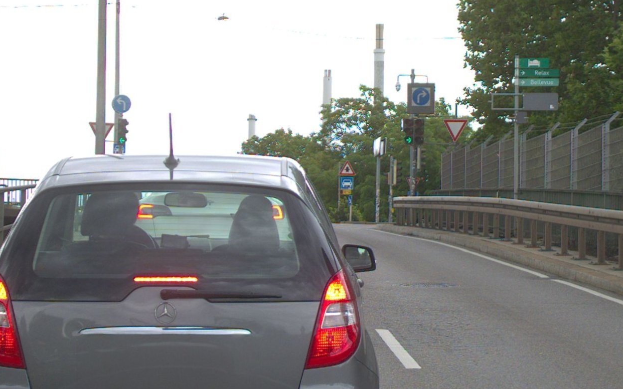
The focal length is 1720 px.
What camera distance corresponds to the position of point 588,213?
1024 inches

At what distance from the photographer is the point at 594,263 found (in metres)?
25.3

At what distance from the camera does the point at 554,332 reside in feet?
52.4

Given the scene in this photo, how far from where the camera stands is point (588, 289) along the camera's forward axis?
71.0 feet

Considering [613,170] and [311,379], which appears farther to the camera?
[613,170]

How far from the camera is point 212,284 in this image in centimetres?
722

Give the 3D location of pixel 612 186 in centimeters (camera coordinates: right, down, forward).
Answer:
(510, -13, 2925)

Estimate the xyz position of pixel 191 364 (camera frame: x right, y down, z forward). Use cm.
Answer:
(-47, 67, 677)

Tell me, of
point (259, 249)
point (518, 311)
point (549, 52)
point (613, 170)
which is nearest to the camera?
point (259, 249)

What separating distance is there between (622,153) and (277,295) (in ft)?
73.4

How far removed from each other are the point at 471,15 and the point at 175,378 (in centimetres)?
3892

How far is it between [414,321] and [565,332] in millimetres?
1827

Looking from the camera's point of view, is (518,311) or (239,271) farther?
(518,311)

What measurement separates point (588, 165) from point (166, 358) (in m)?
25.0

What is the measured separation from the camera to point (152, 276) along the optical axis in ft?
22.4

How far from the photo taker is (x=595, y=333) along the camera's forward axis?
1589cm

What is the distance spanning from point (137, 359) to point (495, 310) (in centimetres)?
1185

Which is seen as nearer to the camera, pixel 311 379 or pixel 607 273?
pixel 311 379

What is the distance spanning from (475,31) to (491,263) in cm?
1834

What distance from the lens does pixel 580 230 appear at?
27376 mm

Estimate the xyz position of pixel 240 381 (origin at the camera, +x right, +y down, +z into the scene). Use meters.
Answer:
(-0.29, 0.74, 6.84)

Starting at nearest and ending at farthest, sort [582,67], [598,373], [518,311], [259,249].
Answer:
[259,249] < [598,373] < [518,311] < [582,67]

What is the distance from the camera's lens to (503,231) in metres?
35.4
